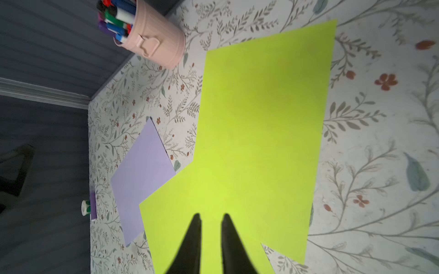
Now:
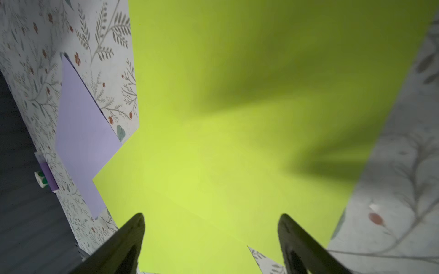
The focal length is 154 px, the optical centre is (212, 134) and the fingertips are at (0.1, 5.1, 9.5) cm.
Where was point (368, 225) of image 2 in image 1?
[325, 212]
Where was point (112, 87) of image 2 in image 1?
[179, 137]
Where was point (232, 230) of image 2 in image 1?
[250, 232]
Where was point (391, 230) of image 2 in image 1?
[335, 214]
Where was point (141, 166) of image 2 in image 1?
[187, 189]
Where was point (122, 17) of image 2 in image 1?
[195, 104]
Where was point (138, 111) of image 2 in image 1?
[194, 151]
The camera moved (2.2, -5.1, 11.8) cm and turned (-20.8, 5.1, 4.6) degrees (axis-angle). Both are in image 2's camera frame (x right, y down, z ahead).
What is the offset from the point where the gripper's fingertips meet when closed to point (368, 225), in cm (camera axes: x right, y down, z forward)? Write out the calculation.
Match in image 1: (325, 212)
Lens distortion: small
Without the rotation = (325, 212) rotated by (20.8, -5.1, -4.6) degrees = (299, 141)
Disparity in y = 141 - 225 = -84 px
Pixels from centre = 141 - 134 = 7 px
Depth = (focal length * move down - pixels from centre * move ahead) / disparity = (154 * (-5.1) - 7 * 11.8) / (-84) = (-785.4 - 82.6) / (-84) = -868 / (-84) = 10.3 cm
Right of the camera ≈ 10.4 cm
Down from the camera ≈ 5.7 cm
From the fingertips = (right, down, depth) - fingertips = (10.4, 5.7, 10.3) - (0.1, 5.1, 9.5) = (10.3, 0.6, 0.8) cm
Between the fingers? no
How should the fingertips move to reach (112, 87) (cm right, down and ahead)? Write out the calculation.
Match in image 1: (179, 137)
Lens distortion: small
Without the rotation = (179, 137) rotated by (20.8, -5.1, -4.6) degrees = (160, 82)
Disparity in x = 160 - 112 = 48 px
Pixels from centre = 160 - 212 = -52 px
Depth = (focal length * move right - pixels from centre * move ahead) / disparity = (154 * 2.2 - (-52) * 11.8) / 48 = (338.8 - (-613.6)) / 48 = 952.4 / 48 = 19.8 cm
Right of the camera ≈ -12.8 cm
Down from the camera ≈ -5.6 cm
From the fingertips = (right, down, depth) - fingertips = (-12.8, -5.6, 19.8) - (0.1, 5.1, 9.5) = (-12.9, -10.7, 10.3) cm
Between the fingers? no
